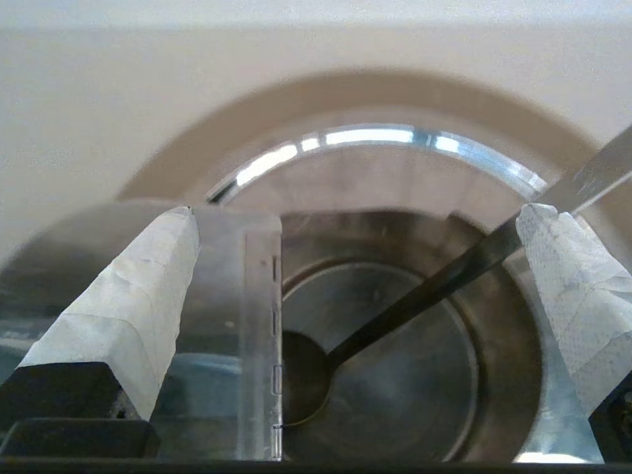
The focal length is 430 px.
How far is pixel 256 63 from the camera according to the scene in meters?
0.27

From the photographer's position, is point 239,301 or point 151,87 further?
point 151,87

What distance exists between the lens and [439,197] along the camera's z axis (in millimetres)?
222

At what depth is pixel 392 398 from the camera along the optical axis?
0.638 feet

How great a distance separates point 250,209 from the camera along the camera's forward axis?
22.9cm

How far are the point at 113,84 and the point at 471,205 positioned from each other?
0.23 metres

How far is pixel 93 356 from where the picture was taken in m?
0.08

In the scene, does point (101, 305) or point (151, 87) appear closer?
point (101, 305)

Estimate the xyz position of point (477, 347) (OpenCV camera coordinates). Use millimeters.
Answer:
(76, 52, 198)

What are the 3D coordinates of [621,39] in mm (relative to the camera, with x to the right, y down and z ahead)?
(176, -114, 244)

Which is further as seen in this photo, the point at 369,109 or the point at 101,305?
the point at 369,109

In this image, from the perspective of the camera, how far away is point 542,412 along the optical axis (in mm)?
183

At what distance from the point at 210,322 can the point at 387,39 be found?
7.75 inches

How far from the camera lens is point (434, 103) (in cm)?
24.0

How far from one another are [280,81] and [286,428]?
19.4cm

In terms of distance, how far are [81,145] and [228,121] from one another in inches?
3.57

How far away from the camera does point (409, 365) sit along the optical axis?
0.20 m
